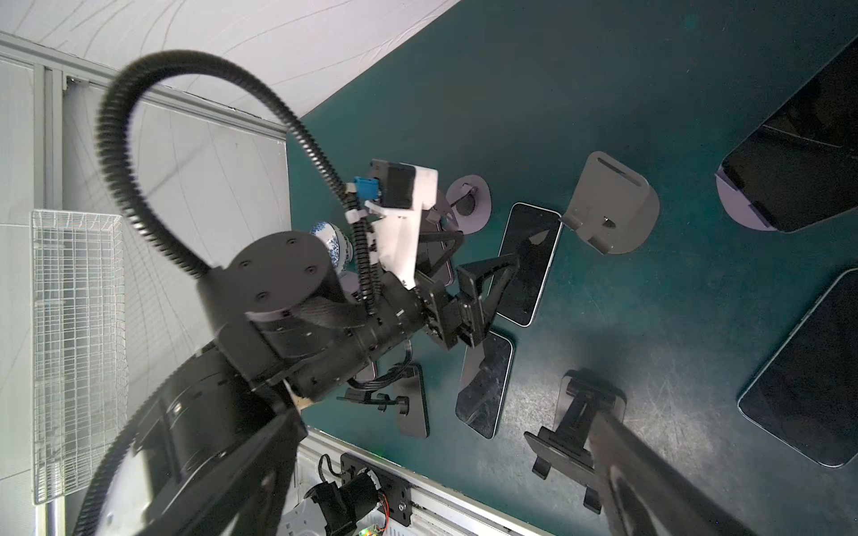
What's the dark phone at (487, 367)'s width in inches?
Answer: about 2.8 inches
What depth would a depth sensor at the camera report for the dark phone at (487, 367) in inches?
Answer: about 17.4 inches
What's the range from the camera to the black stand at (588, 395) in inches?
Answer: about 13.4 inches
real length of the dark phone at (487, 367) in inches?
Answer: about 5.8 inches
